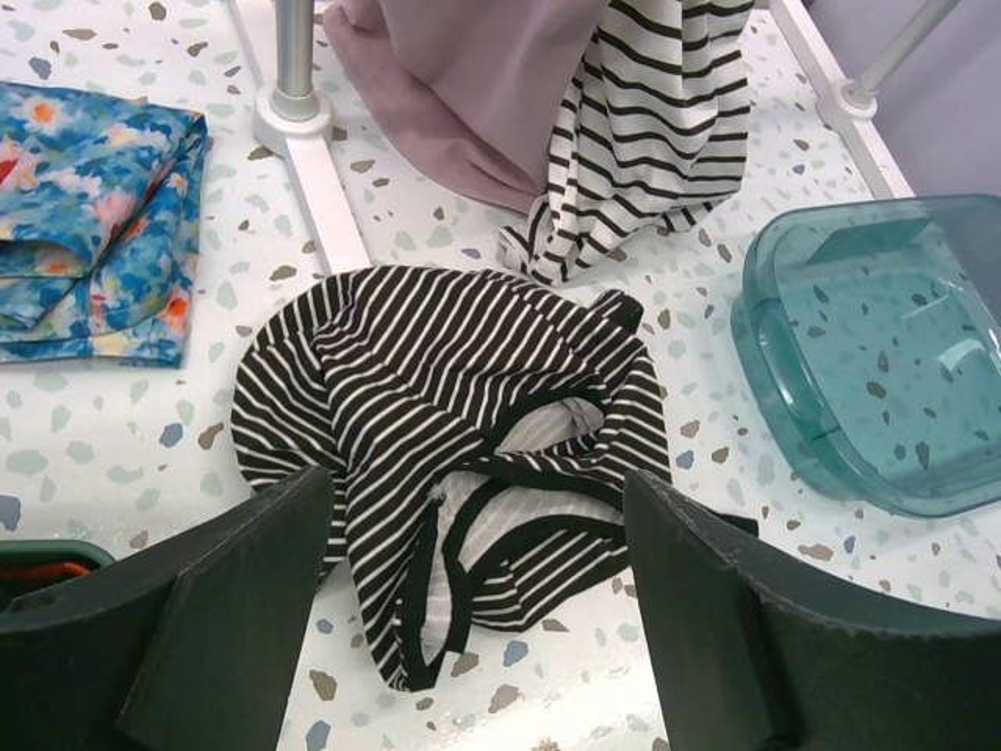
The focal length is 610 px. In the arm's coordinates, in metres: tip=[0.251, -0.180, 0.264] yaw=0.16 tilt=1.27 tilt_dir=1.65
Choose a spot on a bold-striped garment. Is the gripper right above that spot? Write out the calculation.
Bold-striped garment: at (477, 410)
Going straight down, the gripper lands at: (405, 567)
Error right in the image ≈ 0.038 m
Error up in the image ≈ 0.092 m
Image right, in the arm's axes = (cos(yaw), sin(yaw)) = (cos(0.16), sin(0.16)) = (0.987, 0.159)
Image up, in the arm's axes = (-sin(yaw), cos(yaw)) = (-0.159, 0.987)
Move = error right × image right + error up × image up = 0.038 × (0.987, 0.159) + 0.092 × (-0.159, 0.987) = (0.023, 0.097) m
New position = tip + move = (0.251, -0.180) + (0.023, 0.097) = (0.274, -0.083) m
Distance to move = √(0.023² + 0.097²) = 0.100 m
Lined up (within 0.02 m)? 0.100 ≥ 0.02, so no
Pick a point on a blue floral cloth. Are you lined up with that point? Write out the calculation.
Blue floral cloth: at (99, 171)
Going straight down, the gripper lands at: (405, 567)
Error right in the image ≈ -0.199 m
Error up in the image ≈ 0.230 m
Image right, in the arm's axes = (cos(yaw), sin(yaw)) = (cos(0.16), sin(0.16)) = (0.987, 0.159)
Image up, in the arm's axes = (-sin(yaw), cos(yaw)) = (-0.159, 0.987)
Move = error right × image right + error up × image up = -0.199 × (0.987, 0.159) + 0.230 × (-0.159, 0.987) = (-0.233, 0.195) m
New position = tip + move = (0.251, -0.180) + (-0.233, 0.195) = (0.018, 0.015) m
Distance to move = √((-0.233)² + 0.195²) = 0.304 m
Lined up (within 0.02 m)? 0.304 ≥ 0.02, so no
